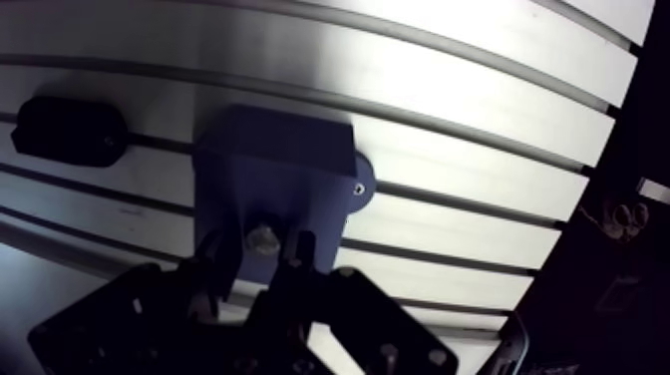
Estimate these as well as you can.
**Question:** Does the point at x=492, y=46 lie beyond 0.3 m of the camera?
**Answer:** No

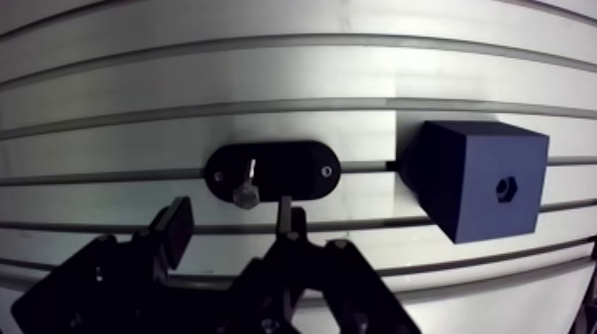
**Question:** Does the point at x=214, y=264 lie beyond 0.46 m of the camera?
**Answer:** No

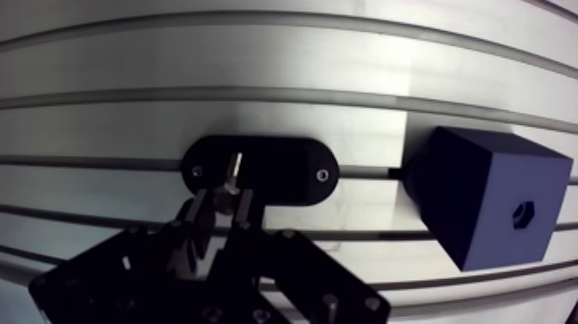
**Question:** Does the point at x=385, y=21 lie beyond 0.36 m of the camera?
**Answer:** No

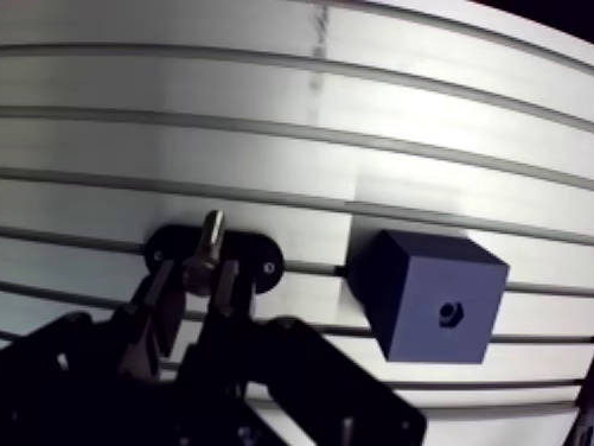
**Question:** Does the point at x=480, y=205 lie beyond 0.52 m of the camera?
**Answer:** No

